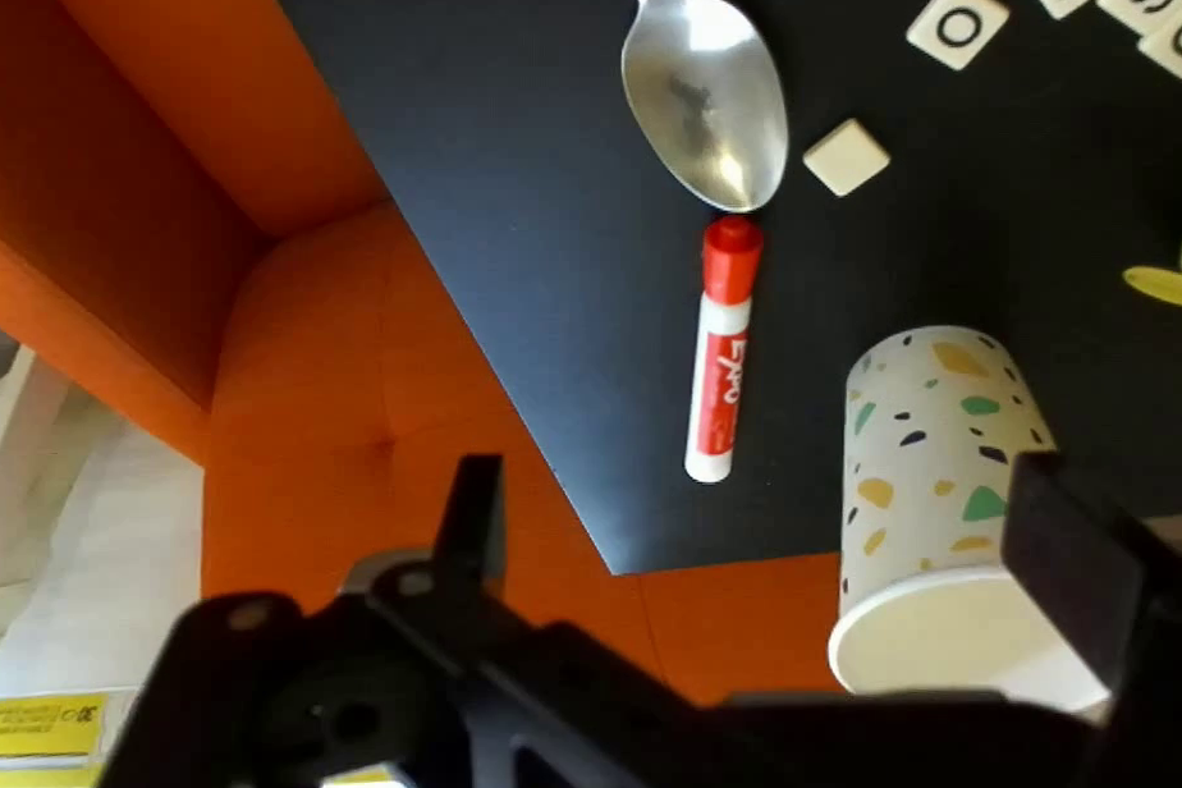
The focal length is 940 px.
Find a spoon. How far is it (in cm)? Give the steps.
Location: (708, 94)
Opposite edges: (621, 67), (762, 38)
Size in pixels = sqrt((762 - 621)**2 + (67 - 38)**2) = 144 px
Physical size ~ 4.0 cm
Distance from the camera = focal length * physical size / size in pixels = 940 * 4.0 / 144 = 26.1 cm
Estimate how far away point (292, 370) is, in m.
0.776
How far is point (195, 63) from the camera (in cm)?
77.5
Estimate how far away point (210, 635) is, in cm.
10.3
